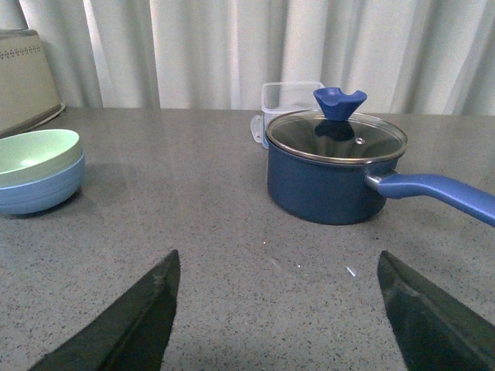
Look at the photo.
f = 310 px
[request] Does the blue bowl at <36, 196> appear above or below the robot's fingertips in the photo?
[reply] above
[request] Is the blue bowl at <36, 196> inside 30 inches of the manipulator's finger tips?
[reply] yes
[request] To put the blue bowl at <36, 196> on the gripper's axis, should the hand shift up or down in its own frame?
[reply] down
